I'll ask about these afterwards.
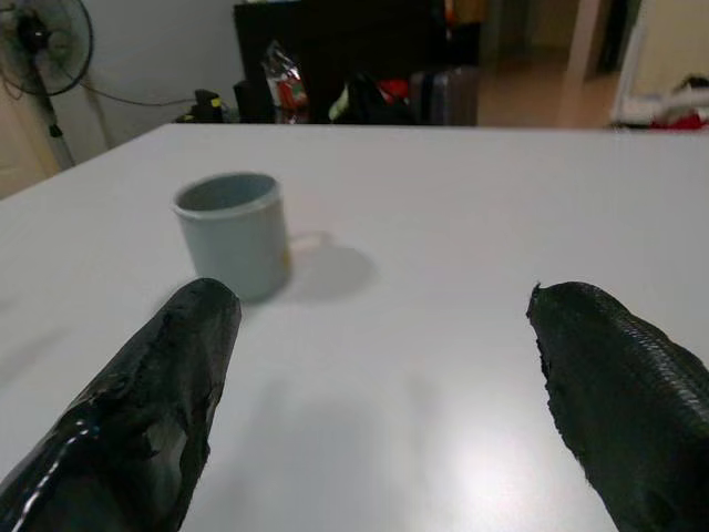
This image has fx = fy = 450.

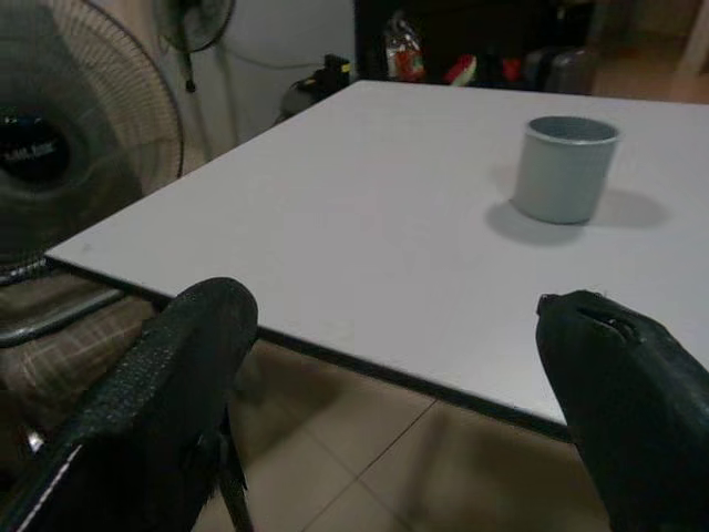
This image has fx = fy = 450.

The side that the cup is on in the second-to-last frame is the left.
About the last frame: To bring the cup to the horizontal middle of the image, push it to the left.
